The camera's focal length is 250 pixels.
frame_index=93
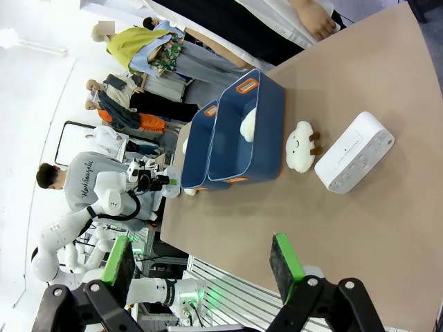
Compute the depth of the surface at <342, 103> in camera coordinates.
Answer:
0.438m.
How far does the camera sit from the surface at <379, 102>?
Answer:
0.361m.
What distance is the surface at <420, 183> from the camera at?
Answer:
0.281m.
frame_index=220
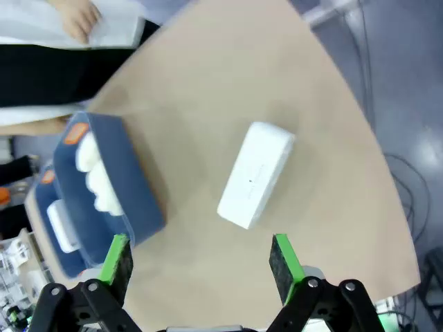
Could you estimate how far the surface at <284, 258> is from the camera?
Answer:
0.117m.
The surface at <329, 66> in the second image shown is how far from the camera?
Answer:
0.319m.
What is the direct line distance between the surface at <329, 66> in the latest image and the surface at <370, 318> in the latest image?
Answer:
0.340m.
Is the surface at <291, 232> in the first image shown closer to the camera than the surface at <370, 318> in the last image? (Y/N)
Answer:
N.
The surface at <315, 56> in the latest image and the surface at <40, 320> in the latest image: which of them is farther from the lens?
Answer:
The surface at <315, 56> in the latest image.
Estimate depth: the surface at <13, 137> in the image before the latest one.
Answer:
2.959m.
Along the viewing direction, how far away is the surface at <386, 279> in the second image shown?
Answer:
0.297m.
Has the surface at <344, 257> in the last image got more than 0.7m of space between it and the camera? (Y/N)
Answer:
N.
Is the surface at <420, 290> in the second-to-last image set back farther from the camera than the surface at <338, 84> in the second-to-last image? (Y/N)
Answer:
N.
